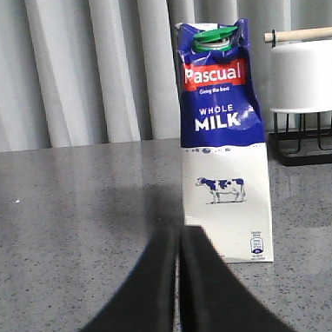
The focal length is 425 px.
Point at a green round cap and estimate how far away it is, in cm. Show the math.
Pixel: (213, 36)
Endpoints: (194, 39), (233, 31)
Apparent size = √((233 - 194)² + (39 - 31)²) = 40 px
Real size ≈ 3.0 cm
Depth = focal length × real size / apparent size = 425 × 3.0 / 40 = 31.9 cm
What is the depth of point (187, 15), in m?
0.716
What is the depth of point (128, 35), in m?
0.755
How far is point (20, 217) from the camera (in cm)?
49.6
